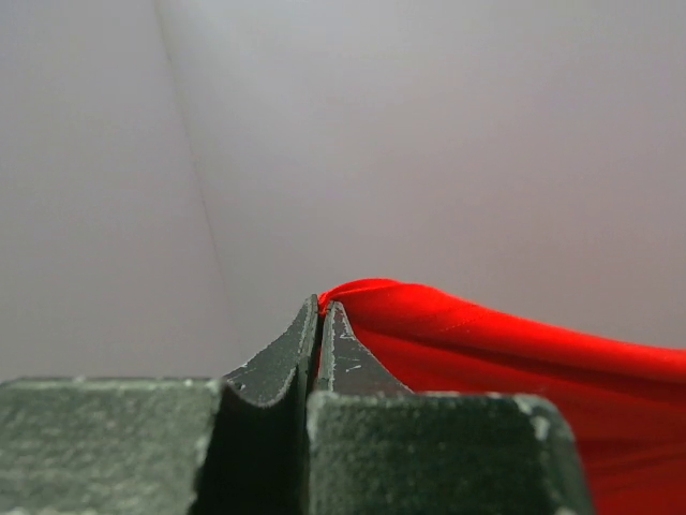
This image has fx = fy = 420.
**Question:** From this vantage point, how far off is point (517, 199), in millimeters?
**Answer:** 596 mm.

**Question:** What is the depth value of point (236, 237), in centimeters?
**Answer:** 66 cm.

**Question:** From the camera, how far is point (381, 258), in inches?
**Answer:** 26 in.

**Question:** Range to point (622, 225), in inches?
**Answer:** 24 in.

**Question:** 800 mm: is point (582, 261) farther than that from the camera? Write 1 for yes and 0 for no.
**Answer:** 0

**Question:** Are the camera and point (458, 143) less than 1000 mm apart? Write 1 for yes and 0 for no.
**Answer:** 1

